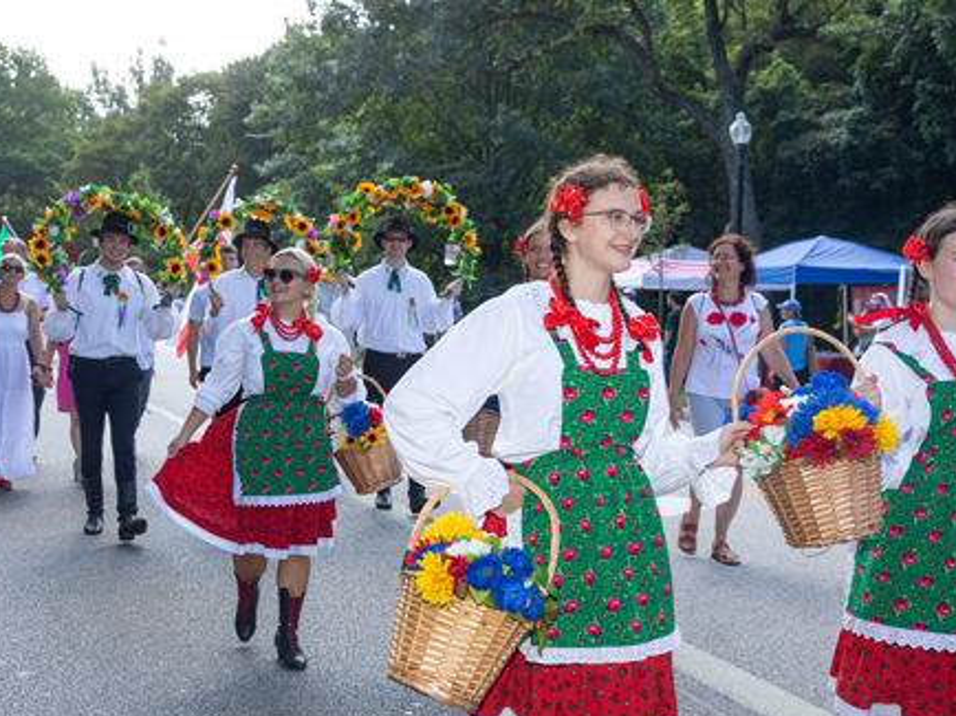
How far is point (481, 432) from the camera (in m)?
6.248
